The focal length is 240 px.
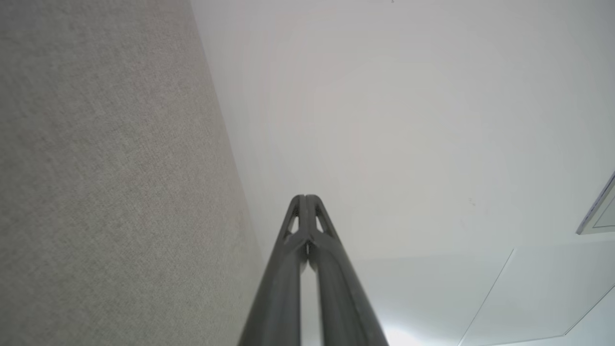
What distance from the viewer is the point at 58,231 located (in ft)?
0.423

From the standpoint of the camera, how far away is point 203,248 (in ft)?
0.916

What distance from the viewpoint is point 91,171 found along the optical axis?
5.95 inches

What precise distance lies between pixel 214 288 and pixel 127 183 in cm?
18.6

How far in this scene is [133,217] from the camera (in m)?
0.181

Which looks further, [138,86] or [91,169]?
[138,86]

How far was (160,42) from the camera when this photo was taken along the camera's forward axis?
23.7 centimetres

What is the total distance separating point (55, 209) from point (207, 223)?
0.174m

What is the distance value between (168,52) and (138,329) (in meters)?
0.262

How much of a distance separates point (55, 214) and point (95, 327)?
0.265ft

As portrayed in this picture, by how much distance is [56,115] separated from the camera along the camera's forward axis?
133mm

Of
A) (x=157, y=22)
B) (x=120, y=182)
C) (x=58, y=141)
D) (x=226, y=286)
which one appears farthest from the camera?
(x=226, y=286)

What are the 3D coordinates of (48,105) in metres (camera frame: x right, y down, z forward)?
(-0.148, -0.033, 0.129)

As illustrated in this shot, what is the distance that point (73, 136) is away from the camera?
0.142 metres

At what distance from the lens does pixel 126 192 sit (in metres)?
0.177

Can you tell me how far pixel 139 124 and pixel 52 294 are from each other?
130 mm

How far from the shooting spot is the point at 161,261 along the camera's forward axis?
20.7cm

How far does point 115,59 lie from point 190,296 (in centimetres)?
23.2

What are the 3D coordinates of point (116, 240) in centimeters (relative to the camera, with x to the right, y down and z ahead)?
(-13.6, 5.5, 16.6)

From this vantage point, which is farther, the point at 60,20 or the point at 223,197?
the point at 223,197

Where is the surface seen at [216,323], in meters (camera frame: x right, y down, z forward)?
(-0.113, 0.204, 0.295)

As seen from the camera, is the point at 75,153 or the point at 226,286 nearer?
the point at 75,153

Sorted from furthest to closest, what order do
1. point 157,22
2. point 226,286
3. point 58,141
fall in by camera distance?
1. point 226,286
2. point 157,22
3. point 58,141
